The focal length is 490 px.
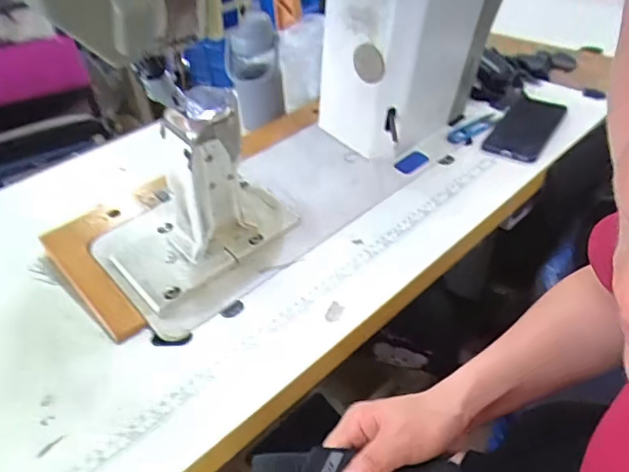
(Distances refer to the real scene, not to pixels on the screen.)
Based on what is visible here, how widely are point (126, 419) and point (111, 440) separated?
19mm

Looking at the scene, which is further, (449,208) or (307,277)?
(449,208)

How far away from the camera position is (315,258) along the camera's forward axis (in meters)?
0.556

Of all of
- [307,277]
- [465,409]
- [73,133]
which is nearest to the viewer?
[465,409]

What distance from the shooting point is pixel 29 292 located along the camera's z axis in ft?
1.813

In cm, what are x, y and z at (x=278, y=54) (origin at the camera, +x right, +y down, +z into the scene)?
(-6.2, -31.5, 84.5)

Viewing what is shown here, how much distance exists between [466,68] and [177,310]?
1.688 feet

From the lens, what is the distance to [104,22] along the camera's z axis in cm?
28.5

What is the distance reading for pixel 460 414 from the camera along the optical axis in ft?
1.209

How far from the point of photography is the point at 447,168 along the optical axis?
690 millimetres

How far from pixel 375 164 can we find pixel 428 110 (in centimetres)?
10.9

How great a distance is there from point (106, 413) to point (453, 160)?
0.542 metres

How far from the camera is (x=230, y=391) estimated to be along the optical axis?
17.16 inches

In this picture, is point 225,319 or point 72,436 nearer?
point 72,436

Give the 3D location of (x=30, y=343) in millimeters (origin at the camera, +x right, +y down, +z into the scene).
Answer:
(-293, 111, 500)

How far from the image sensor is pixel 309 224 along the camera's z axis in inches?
23.58

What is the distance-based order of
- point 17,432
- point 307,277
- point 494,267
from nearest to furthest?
point 17,432 → point 307,277 → point 494,267

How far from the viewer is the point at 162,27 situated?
32.7cm

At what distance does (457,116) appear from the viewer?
77.1 cm

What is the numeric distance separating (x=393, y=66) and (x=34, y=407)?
526mm

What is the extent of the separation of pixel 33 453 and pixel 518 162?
0.655m

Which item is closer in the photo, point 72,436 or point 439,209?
point 72,436

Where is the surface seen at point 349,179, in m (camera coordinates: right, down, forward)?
(0.049, -0.078, 0.676)
